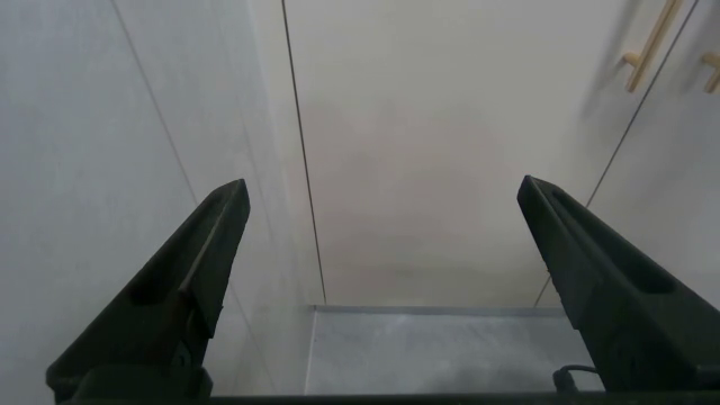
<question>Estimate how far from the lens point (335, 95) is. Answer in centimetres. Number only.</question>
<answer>38.2</answer>
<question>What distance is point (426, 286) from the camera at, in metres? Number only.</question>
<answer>0.667</answer>
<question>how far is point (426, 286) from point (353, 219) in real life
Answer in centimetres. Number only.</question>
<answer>22.8</answer>
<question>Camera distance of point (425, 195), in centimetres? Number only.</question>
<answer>49.2</answer>
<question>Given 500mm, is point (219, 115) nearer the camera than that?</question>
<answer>yes</answer>
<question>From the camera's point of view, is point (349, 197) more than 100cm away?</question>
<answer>no</answer>
